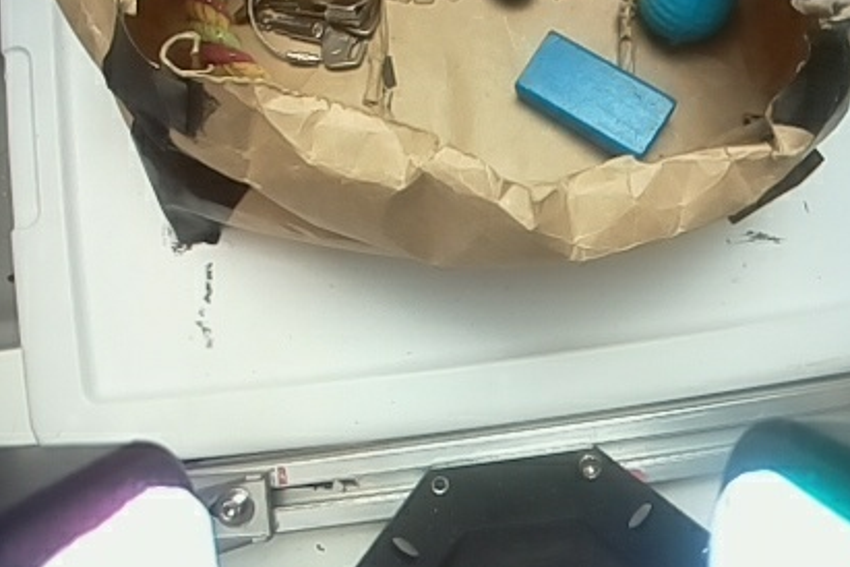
If the white lid at x=435, y=338 were picked up and set down at the block at x=594, y=94, it would have traveled across the image to the right.
the on-screen vertical direction for getting the block at x=594, y=94 to the white lid at x=435, y=338 is down
